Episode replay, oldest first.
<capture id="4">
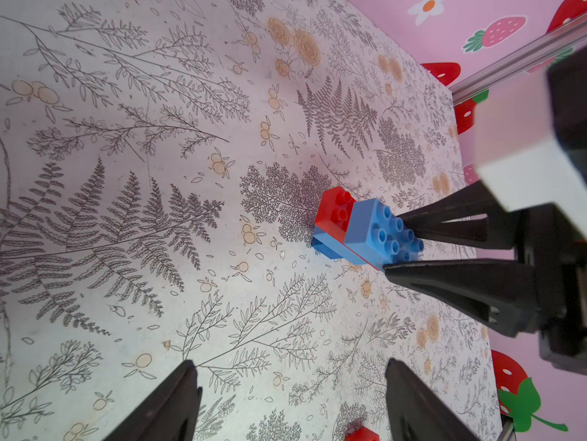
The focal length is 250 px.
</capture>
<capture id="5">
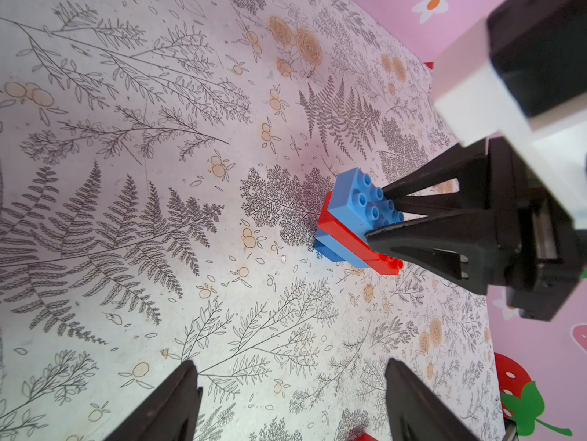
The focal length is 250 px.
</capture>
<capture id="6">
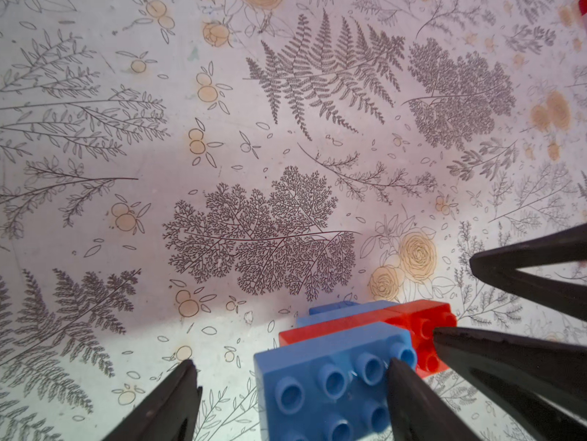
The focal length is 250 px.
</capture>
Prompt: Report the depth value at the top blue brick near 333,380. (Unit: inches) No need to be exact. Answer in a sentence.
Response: As far as I can tell, the top blue brick near 333,380 is 3 in from the camera.

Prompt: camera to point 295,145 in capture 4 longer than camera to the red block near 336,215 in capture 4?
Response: yep

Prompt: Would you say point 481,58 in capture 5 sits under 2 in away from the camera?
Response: nope

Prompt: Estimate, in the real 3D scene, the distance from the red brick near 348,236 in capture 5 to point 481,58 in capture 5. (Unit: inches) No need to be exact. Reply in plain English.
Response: Straight-line distance, the red brick near 348,236 in capture 5 to point 481,58 in capture 5: 5 in.

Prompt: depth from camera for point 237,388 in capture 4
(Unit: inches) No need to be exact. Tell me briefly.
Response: The depth of point 237,388 in capture 4 is 7 in.

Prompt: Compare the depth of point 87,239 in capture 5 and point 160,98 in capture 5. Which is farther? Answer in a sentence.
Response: For point 87,239 in capture 5 versus point 160,98 in capture 5, the deeper object is point 160,98 in capture 5.

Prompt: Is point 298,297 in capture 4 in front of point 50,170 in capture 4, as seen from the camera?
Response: nope

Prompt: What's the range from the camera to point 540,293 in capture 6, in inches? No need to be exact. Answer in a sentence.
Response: From the lens, point 540,293 in capture 6 is about 5 in away.

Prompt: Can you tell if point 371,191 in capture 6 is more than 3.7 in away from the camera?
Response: yep

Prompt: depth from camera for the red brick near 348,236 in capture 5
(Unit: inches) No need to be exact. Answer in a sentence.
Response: The red brick near 348,236 in capture 5 has a depth from the camera of 7 in.

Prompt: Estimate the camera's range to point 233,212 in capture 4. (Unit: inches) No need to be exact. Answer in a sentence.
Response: The range from the camera to point 233,212 in capture 4 is 8 in.

